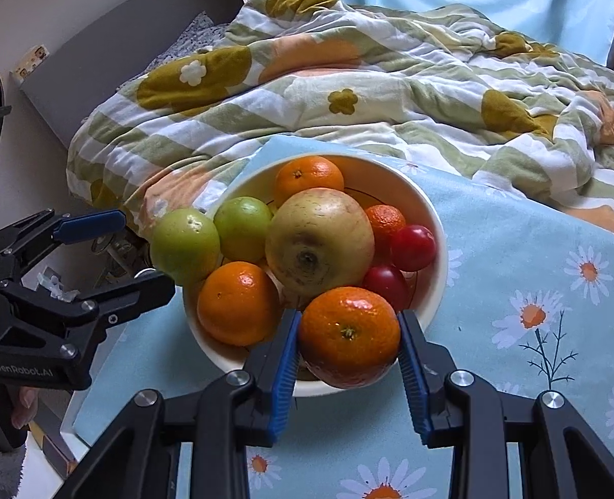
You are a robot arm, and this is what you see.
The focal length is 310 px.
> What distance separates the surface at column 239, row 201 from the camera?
About 23.9 centimeters.
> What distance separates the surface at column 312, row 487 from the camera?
About 16.7 centimeters.
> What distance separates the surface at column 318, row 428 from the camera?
About 18.8 centimeters.
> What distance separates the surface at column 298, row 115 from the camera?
About 64.5 centimeters.
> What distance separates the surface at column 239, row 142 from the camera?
About 66.9 centimeters.
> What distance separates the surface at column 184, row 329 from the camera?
About 25.1 centimeters.
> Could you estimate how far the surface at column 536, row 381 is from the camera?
Estimated at 16.0 centimeters.
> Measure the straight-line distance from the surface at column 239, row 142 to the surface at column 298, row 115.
Roughly 14.6 centimeters in a straight line.
